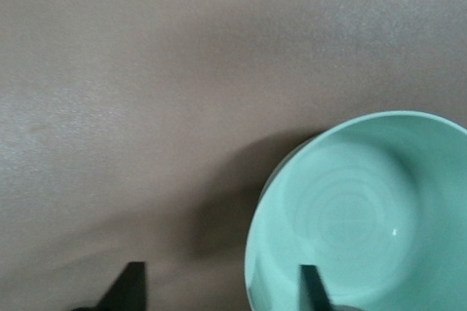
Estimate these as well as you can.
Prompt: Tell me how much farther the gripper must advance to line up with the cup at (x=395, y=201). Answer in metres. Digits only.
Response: 0.037

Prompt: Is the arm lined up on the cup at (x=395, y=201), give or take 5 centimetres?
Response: no

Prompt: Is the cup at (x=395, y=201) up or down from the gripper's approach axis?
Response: up

